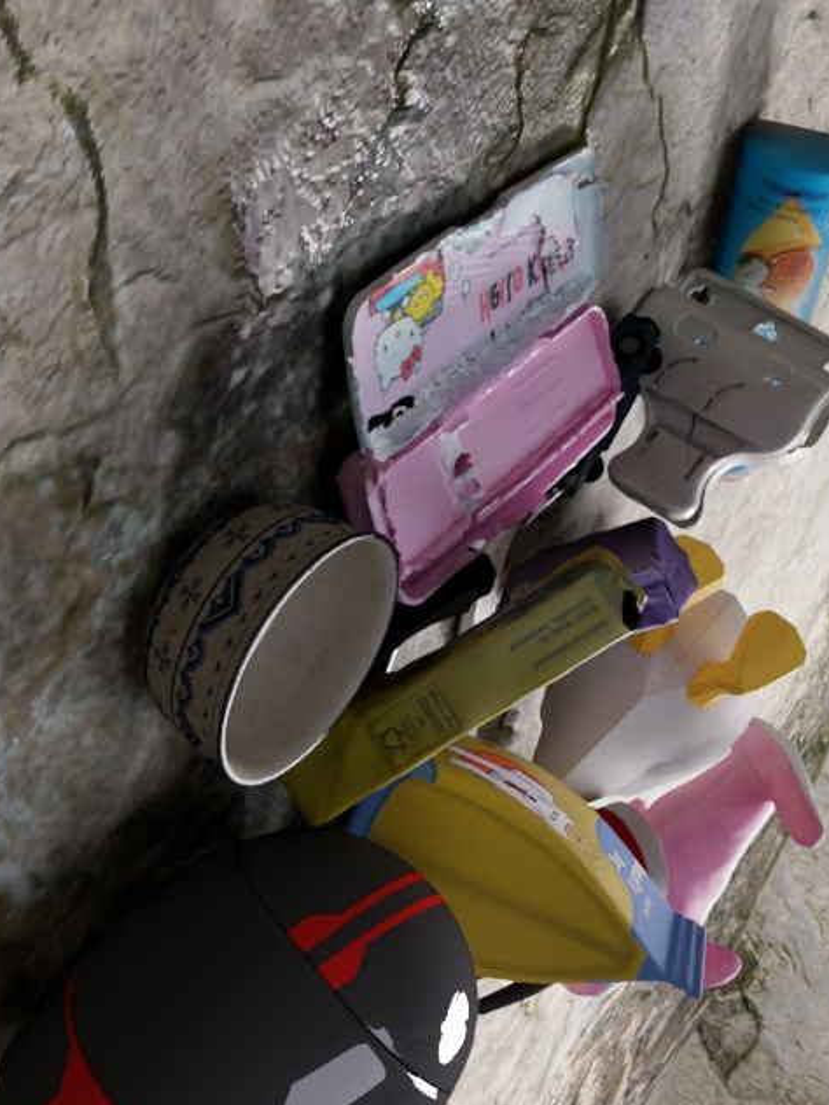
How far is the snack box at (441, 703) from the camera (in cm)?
76.3
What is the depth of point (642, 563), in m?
0.90
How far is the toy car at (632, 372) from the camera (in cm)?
90.3
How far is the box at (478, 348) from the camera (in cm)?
73.7
